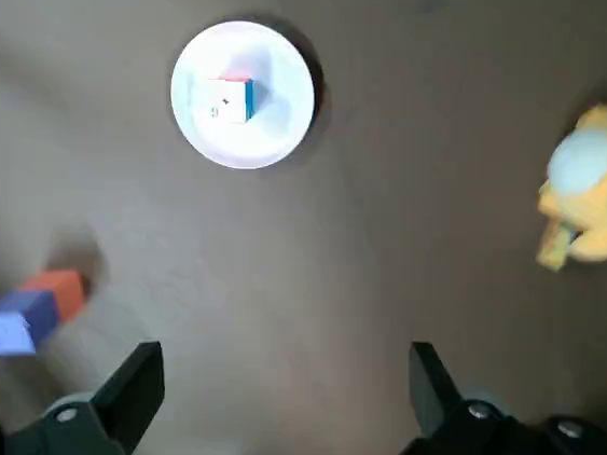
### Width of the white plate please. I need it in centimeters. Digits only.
18.1

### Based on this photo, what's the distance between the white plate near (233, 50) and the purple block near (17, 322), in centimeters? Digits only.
44.6

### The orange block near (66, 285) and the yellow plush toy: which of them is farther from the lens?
orange block

